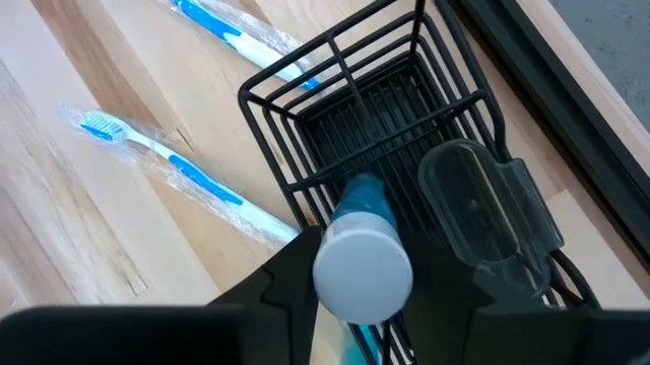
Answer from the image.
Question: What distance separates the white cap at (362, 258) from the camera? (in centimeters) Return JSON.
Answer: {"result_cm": 7.2}

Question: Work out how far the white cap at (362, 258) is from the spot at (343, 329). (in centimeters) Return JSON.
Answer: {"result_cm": 16.2}

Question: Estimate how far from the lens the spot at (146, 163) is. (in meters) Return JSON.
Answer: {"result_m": 0.227}

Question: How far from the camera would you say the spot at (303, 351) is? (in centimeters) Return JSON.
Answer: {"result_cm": 7.5}

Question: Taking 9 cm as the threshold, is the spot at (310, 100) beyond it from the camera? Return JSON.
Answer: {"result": true}

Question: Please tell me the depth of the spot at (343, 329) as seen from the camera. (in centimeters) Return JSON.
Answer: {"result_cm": 21.4}

